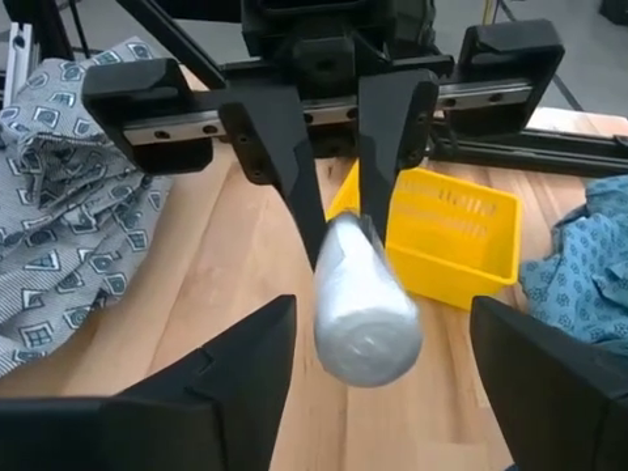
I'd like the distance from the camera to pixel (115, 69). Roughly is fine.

0.17 meters

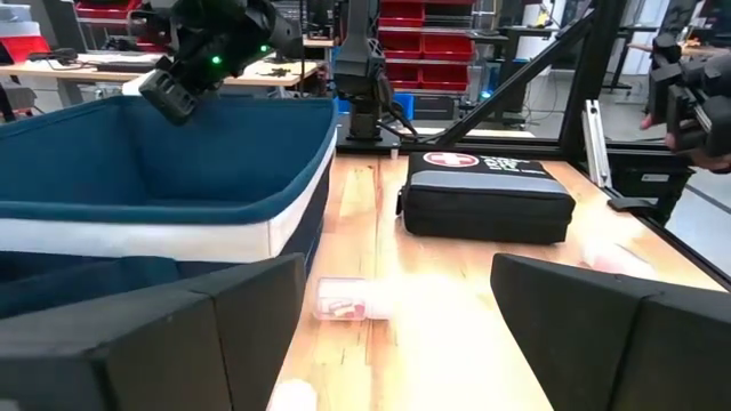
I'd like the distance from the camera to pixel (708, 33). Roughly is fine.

3.76 meters

